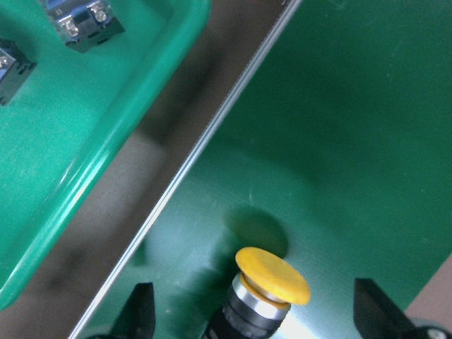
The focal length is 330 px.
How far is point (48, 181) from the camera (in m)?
0.21
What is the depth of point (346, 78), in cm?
15.4
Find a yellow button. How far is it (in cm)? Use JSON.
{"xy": [264, 268], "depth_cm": 15.3}
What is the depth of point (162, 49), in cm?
18.4
